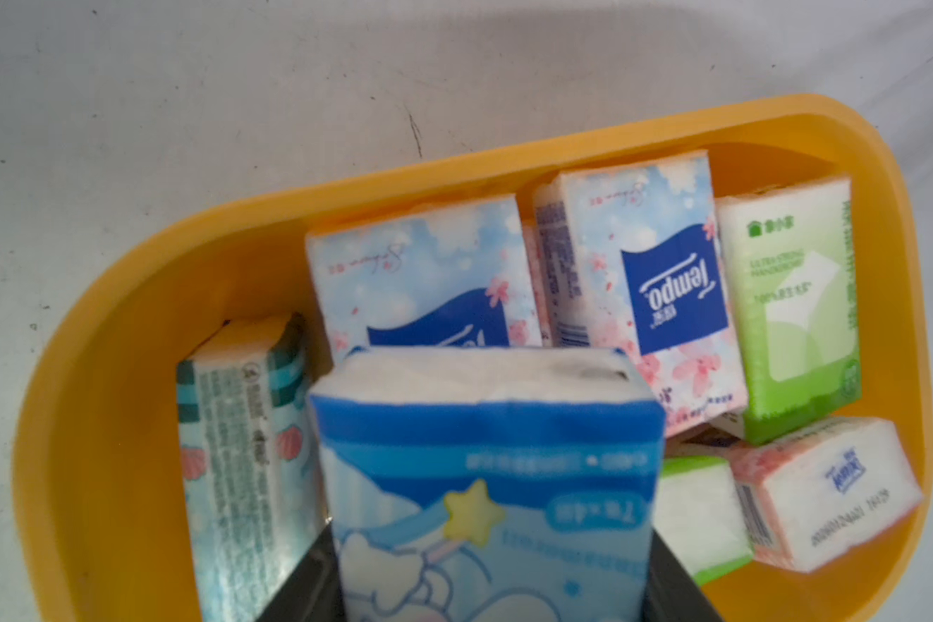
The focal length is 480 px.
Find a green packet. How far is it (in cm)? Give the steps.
Pixel: (785, 230)
Edge pixels: (786, 188), (786, 433)
Apparent span = 433 − 188 = 245 px
Real span ≈ 7.0 cm
Depth = focal length × real span ÷ apparent span = 480 × 7.0 ÷ 245 = 13.7 cm
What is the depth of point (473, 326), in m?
0.113
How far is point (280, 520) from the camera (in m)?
0.104
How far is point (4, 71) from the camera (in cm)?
12.5
